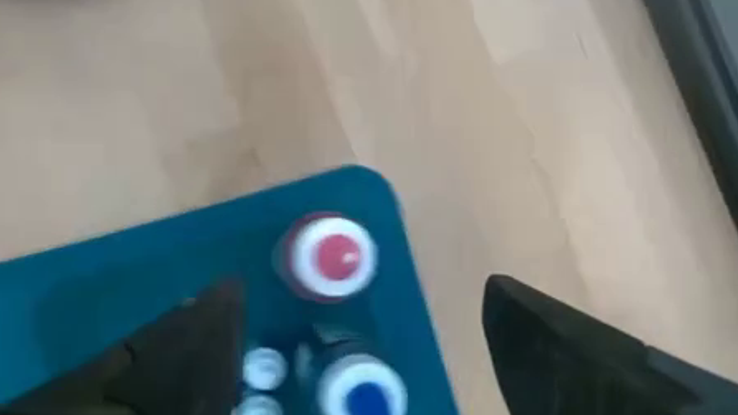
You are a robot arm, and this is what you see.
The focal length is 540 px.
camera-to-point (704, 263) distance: 32.4 cm
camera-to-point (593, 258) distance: 31.0 cm
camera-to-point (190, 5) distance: 27.4 cm
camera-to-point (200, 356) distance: 8.3 cm
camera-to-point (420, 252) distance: 28.9 cm
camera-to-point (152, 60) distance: 26.7 cm
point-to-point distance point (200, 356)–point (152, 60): 22.6 cm
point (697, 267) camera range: 32.3 cm
